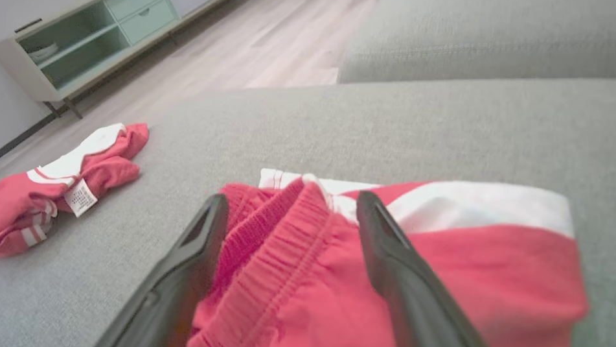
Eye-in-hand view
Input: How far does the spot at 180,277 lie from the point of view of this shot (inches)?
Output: 2.9 in
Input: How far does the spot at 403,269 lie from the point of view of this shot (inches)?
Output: 3.1 in
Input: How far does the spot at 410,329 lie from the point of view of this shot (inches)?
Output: 2.7 in
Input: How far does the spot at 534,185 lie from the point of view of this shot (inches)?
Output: 6.9 in
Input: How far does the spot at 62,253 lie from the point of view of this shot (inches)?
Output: 10.4 in
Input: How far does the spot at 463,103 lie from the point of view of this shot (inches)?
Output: 10.2 in
